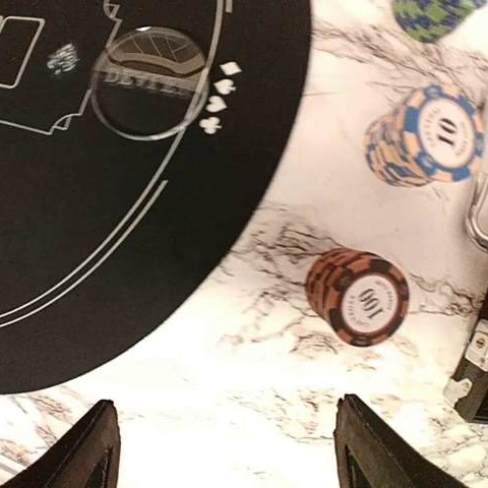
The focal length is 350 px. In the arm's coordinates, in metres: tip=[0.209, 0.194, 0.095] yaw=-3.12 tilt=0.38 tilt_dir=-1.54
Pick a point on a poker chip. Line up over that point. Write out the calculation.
Poker chip: pixel (356, 290)
Going straight down, the gripper lands at: (226, 328)
Offset right in the image ≈ 0.055 m
Offset up in the image ≈ 0.027 m
Image right, in the arm's axes = (cos(yaw), sin(yaw)) = (cos(-3.12), sin(-3.12)) = (-1.000, -0.022)
Image up, in the arm's axes = (-sin(yaw), cos(yaw)) = (0.022, -1.000)
Move = offset right × image right + offset up × image up = 0.055 × (-1.000, -0.022) + 0.027 × (0.022, -1.000) = (-0.054, -0.028) m
Goal = tip + move = (0.209, 0.194) + (-0.054, -0.028) = (0.155, 0.166) m
Length of the move = √((-0.054)² + (-0.028)²) = 0.061 m
Lined up before moving (within 0.02 m)? 0.061 ≥ 0.02, so no
